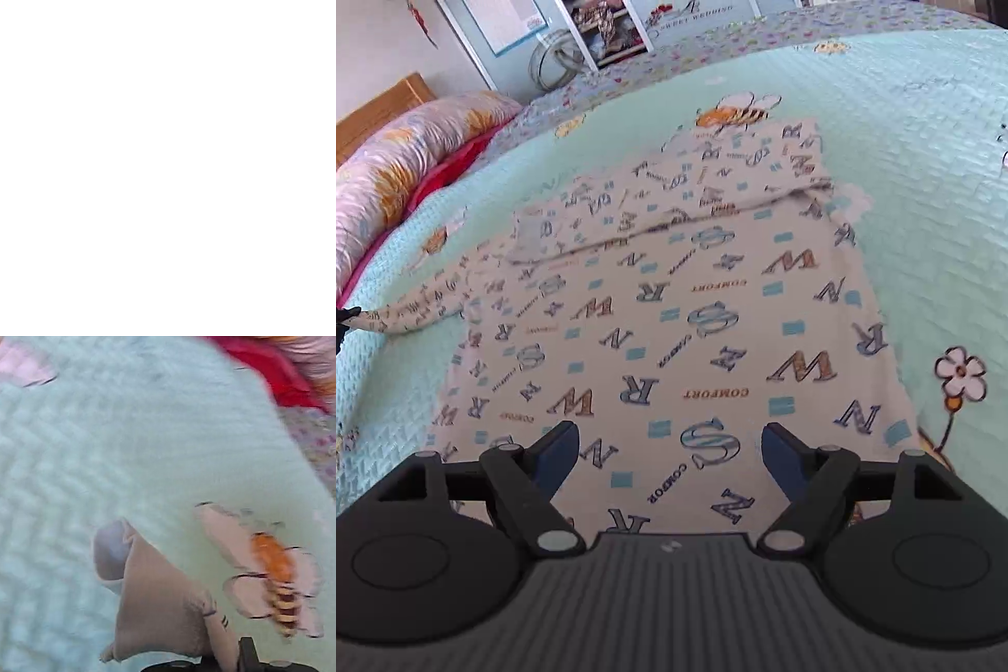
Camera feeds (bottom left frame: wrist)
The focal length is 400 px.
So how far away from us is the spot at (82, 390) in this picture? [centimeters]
Around 33.4 cm.
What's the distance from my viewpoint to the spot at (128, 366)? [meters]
Around 0.408 m.
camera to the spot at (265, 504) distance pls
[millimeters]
Around 481 mm.
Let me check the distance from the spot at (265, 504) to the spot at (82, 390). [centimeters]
Around 26.2 cm.
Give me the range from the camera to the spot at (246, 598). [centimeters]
Around 34.3 cm.
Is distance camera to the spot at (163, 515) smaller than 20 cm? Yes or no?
No.
